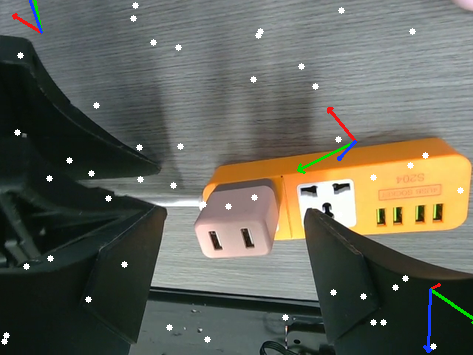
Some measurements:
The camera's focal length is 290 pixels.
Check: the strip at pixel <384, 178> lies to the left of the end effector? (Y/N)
N
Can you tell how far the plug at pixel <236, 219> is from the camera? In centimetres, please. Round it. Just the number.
15
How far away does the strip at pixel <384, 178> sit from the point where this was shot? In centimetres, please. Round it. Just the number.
17
